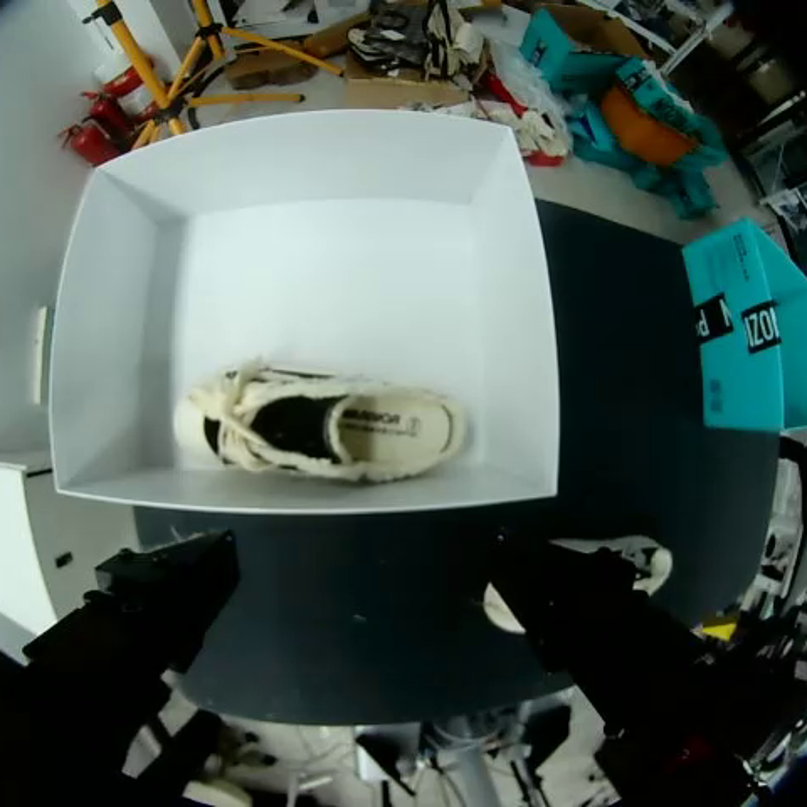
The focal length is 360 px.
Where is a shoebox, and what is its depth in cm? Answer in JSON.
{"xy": [362, 242], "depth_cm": 34.1}
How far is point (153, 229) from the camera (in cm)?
32.9
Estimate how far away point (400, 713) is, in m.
0.347
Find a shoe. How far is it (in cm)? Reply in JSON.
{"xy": [258, 419], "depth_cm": 28.2}
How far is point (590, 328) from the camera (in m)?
0.344
